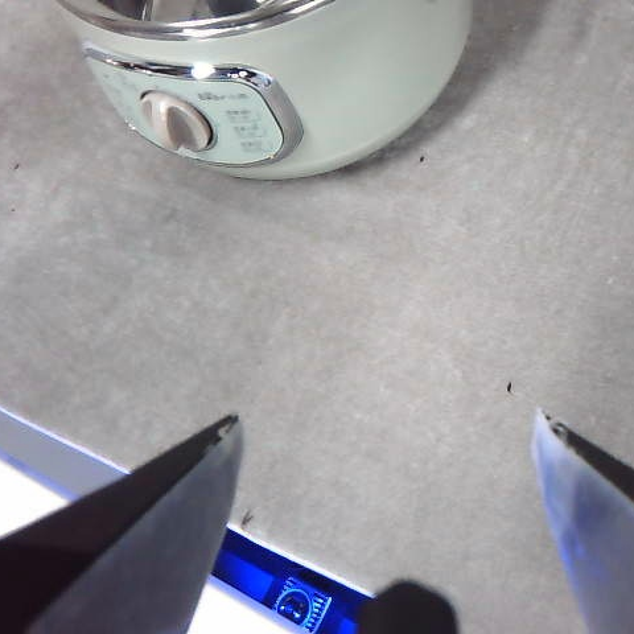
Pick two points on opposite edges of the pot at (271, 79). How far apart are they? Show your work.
Actual size: about 20.4 cm
Edges: (102, 89), (441, 89)
Size in the image = 441 - 102 = 339 px
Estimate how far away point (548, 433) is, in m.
0.125
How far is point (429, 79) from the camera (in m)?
0.362
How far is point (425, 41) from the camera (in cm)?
33.3
